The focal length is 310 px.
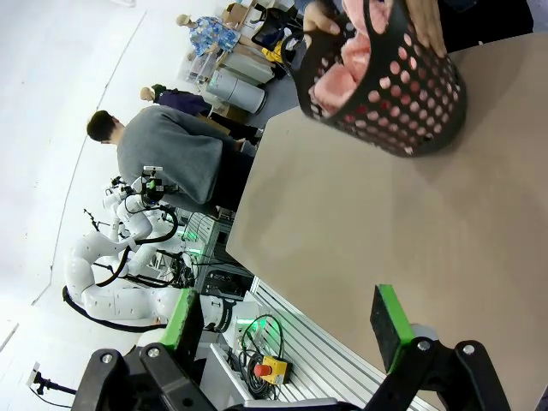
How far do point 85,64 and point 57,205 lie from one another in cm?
204.2

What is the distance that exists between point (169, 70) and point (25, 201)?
283.7 cm

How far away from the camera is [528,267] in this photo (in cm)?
28.9

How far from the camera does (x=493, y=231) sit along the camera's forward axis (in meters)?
0.351

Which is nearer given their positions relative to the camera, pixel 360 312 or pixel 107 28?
pixel 360 312

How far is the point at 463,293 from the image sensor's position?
0.366 metres

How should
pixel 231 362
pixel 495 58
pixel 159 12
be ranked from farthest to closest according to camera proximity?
pixel 159 12
pixel 231 362
pixel 495 58

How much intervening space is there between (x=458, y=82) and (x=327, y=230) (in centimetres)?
42.3

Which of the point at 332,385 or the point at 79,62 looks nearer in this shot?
the point at 332,385

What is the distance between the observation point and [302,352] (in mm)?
853

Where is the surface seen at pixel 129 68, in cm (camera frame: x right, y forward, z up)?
(-208.0, 379.0, 203.5)

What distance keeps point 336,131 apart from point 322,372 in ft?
2.135

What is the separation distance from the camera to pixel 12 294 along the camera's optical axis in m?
3.083

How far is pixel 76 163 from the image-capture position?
366.4 centimetres

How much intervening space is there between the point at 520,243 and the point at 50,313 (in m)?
4.578

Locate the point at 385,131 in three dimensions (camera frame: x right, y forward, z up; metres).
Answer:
(0.162, 0.425, 0.116)

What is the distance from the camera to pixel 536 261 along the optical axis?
0.281m

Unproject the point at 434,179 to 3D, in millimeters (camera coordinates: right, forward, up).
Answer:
(267, 472, 53)

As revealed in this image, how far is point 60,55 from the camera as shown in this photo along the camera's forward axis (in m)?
3.266

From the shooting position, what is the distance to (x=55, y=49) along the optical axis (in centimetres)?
320.1

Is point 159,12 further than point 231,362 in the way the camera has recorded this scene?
Yes

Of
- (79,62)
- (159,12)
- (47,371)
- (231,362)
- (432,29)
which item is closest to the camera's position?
(432,29)

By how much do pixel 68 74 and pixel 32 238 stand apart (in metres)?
2.372
